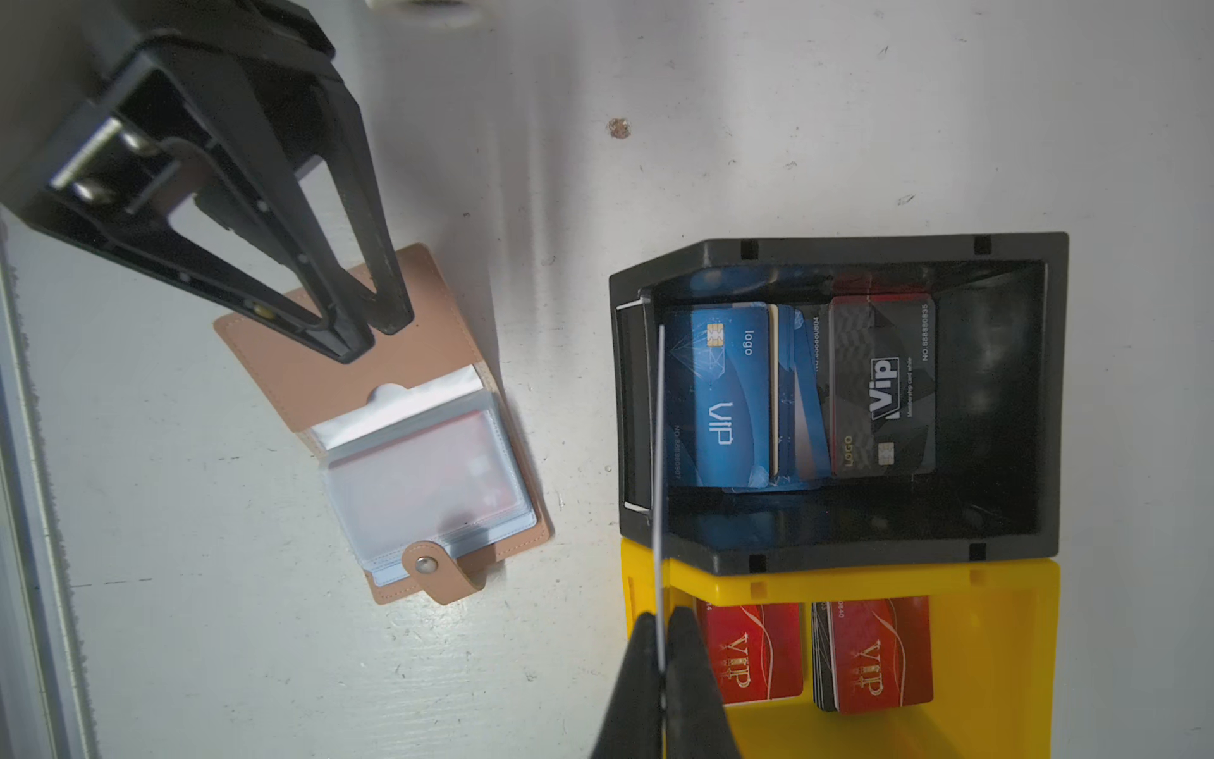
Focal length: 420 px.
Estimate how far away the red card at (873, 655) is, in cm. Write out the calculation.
Physical size ≈ 5.3 cm
Opposite edges: (833, 658), (930, 652)
Apparent size = √((930 − 833)² + (658 − 652)²) = 97 px
Distance from the camera = focal length × physical size / apparent size = 420 × 5.3 / 97 = 22.9 cm
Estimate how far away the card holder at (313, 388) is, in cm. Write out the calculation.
Physical size ≈ 9.9 cm
Opposite edges: (326, 465), (494, 378)
Apparent size = √((494 − 326)² + (465 − 378)²) = 189 px
Distance from the camera = focal length × physical size / apparent size = 420 × 9.9 / 189 = 22.0 cm
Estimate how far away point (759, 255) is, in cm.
16.1
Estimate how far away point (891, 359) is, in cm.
22.3
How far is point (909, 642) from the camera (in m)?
0.228
